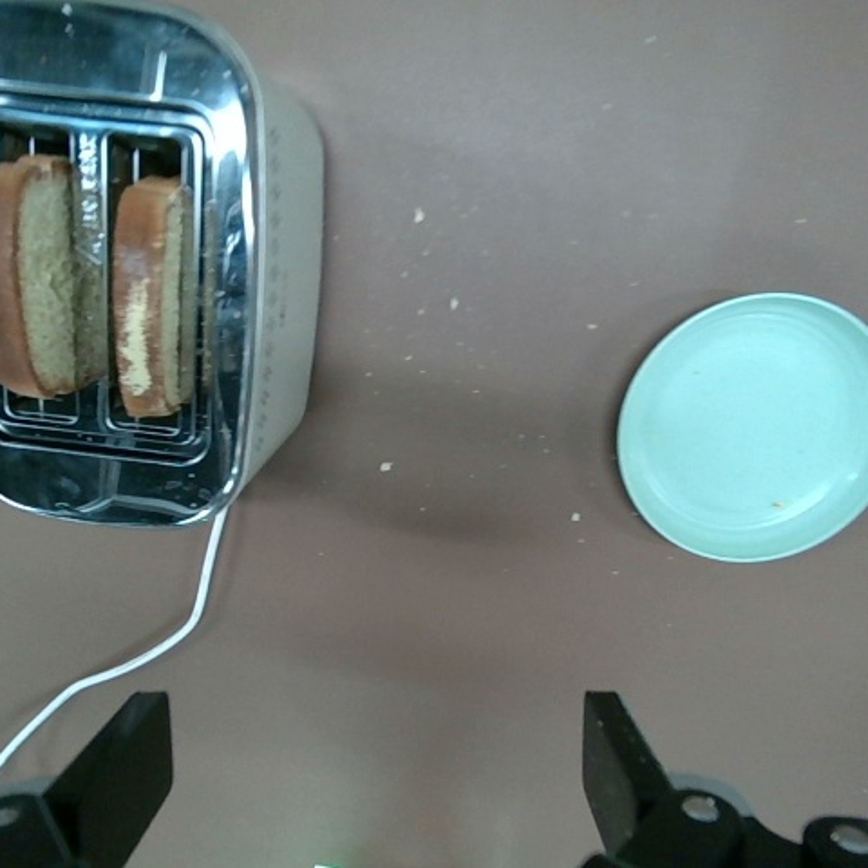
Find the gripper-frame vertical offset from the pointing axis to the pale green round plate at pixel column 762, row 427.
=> Up 4.2 centimeters
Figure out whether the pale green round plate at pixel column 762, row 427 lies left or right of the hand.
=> Right
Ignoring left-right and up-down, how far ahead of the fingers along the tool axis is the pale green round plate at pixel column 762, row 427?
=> 35.4 centimeters
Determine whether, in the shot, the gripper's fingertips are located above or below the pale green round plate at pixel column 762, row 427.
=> Below
